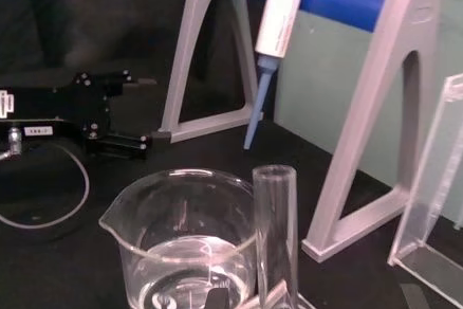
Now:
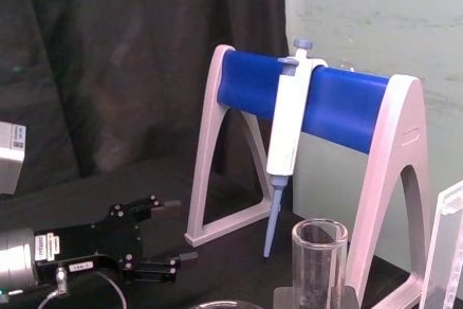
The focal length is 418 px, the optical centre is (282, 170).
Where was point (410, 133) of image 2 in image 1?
[422, 11]
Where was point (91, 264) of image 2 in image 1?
[50, 129]
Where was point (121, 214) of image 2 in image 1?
[87, 83]
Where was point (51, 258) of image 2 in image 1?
[3, 116]
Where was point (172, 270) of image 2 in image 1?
[143, 146]
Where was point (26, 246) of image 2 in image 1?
out of view
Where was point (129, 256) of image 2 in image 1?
[94, 125]
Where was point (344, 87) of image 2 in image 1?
out of view
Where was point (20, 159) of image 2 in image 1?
out of view
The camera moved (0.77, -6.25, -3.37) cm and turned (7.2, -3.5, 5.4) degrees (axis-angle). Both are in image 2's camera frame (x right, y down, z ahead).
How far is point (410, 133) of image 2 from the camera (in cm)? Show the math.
Match in image 1: (422, 11)
Lens distortion: small
Without the rotation = (422, 11) rotated by (-7.2, 3.5, -5.4) degrees = (432, 53)
Shift in y = 53 - 133 = -80 px
Pixels from centre = 53 - 170 = -117 px
Depth = (focal length * move down - pixels from centre * move ahead) / shift = (418 * (-6.25) - (-117) * (-3.37)) / (-80) = (-2612.5 - 394.29) / (-80) = -3006.79 / (-80) = 37.6 cm
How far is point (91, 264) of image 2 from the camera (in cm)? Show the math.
Match in image 1: (50, 129)
Lens distortion: small
Without the rotation = (50, 129) rotated by (-7.2, 3.5, -5.4) degrees = (82, 202)
Shift in y = 202 - 264 = -62 px
Pixels from centre = 202 - 170 = 32 px
Depth = (focal length * move down - pixels from centre * move ahead) / shift = (418 * (-6.25) - 32 * (-3.37)) / (-62) = (-2612.5 - (-107.84)) / (-62) = -2504.66 / (-62) = 40.4 cm
